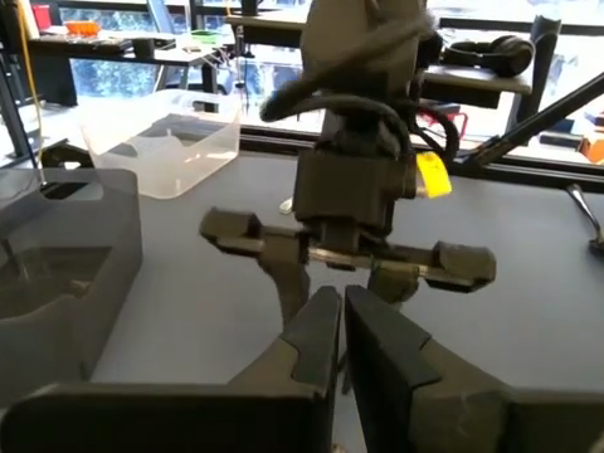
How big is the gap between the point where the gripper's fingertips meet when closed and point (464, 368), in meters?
0.05

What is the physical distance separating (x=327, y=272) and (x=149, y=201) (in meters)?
0.24

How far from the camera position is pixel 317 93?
0.22 metres

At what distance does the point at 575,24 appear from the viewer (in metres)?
2.74

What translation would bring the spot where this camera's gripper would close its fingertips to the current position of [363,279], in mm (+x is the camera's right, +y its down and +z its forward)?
(47, 29, 268)

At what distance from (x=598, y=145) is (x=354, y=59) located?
317.3 centimetres

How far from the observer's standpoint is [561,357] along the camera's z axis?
0.30m

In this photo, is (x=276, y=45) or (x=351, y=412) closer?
(x=351, y=412)

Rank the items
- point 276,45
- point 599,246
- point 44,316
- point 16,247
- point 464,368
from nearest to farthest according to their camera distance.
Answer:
point 464,368, point 44,316, point 16,247, point 599,246, point 276,45

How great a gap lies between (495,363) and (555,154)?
47.8cm

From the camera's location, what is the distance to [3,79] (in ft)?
7.57

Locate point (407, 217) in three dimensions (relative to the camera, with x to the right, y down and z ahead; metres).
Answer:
(0.123, -0.011, 0.479)

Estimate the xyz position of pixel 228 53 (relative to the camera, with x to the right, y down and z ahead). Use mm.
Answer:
(-393, -923, 2176)

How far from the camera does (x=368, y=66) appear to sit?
8.08 inches

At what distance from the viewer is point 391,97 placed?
0.740ft

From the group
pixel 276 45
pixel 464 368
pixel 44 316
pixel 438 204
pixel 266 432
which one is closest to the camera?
pixel 266 432

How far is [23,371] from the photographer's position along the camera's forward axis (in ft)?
0.80

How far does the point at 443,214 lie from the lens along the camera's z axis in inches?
19.21

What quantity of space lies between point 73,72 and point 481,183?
3.53 meters

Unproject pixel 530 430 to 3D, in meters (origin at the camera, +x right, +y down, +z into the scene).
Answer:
(0.020, 0.018, 0.035)

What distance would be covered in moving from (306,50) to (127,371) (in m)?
0.24

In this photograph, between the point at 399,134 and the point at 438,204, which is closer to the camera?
the point at 399,134

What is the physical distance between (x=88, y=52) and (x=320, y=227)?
217.2cm

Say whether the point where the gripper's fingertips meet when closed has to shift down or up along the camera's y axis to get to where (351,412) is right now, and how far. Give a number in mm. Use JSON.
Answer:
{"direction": "down", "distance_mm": 99}

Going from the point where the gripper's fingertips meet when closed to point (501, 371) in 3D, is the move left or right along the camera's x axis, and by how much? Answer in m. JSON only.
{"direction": "right", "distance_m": 0.134}

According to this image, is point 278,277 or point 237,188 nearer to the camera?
point 278,277

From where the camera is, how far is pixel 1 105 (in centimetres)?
241.8
